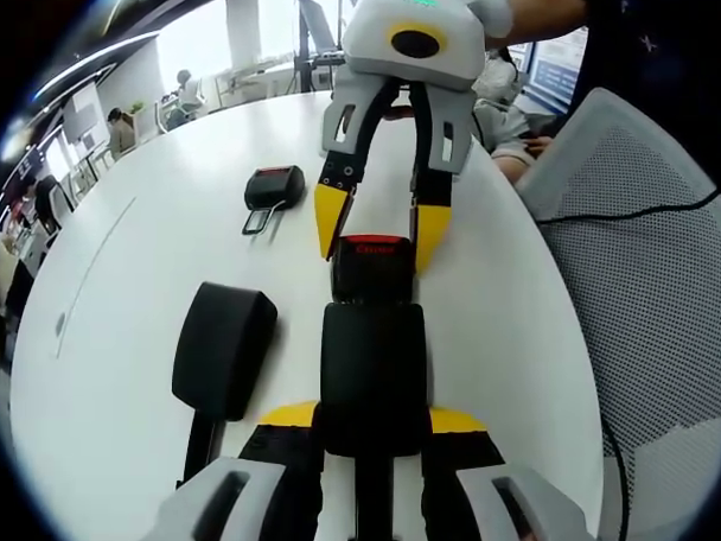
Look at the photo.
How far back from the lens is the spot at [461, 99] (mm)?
130
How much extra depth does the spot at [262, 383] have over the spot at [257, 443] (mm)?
62
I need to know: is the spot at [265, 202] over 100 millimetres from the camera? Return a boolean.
true
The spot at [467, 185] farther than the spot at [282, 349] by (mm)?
103
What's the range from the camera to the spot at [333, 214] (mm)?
163
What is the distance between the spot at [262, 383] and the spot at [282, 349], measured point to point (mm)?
25
